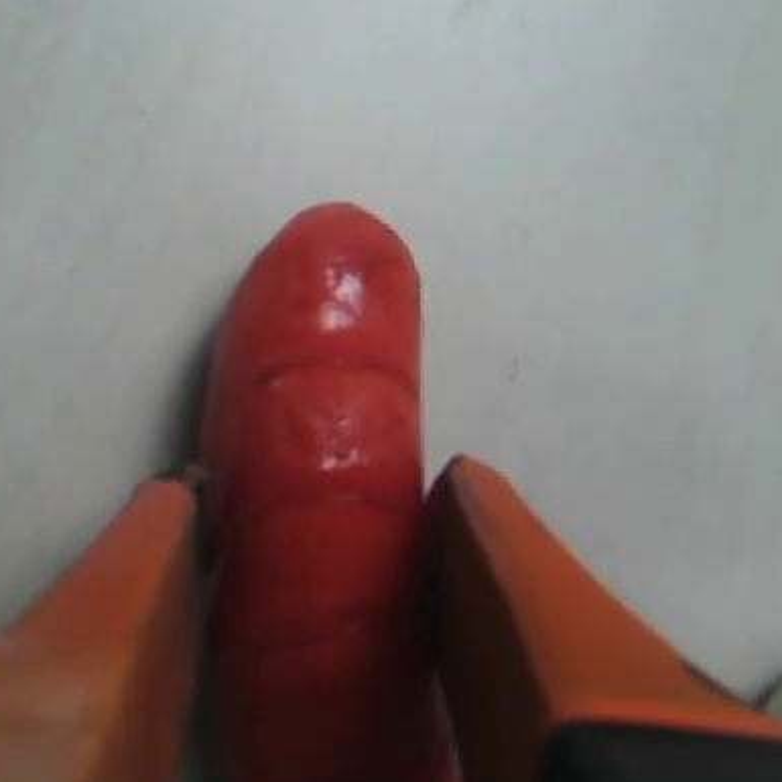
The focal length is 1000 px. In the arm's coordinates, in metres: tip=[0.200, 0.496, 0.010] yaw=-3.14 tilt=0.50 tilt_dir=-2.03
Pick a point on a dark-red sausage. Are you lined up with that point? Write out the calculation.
Dark-red sausage: pixel (311, 443)
Spot straight below the gripper: (325, 541)
Offset right in the image: about -0.006 m
Offset up in the image: about 0.013 m
Image right, in the arm's axes = (cos(yaw), sin(yaw)) = (cos(-3.14), sin(-3.14)) = (-1.000, -0.002)
Image up, in the arm's axes = (-sin(yaw), cos(yaw)) = (0.002, -1.000)
Move = offset right * image right + offset up * image up = -0.006 * (-1.000, -0.002) + 0.013 * (0.002, -1.000) = (0.006, -0.013) m
Target = tip + move = (0.200, 0.496) + (0.006, -0.013) = (0.206, 0.483) m
Length of the move = sqrt(0.006^2 + (-0.013)^2) = 0.014 m
Lined up (within 0.02 m)? 0.014 < 0.02, so yes
